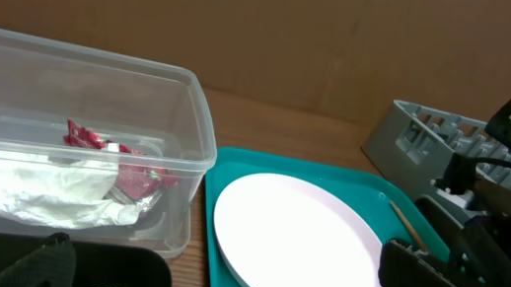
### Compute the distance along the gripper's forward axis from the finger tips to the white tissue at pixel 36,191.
0.132 metres

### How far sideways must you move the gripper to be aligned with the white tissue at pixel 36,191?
0.149 metres to the left

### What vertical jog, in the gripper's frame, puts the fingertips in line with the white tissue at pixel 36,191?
0.074 metres down

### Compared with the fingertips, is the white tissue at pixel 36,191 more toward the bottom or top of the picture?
top

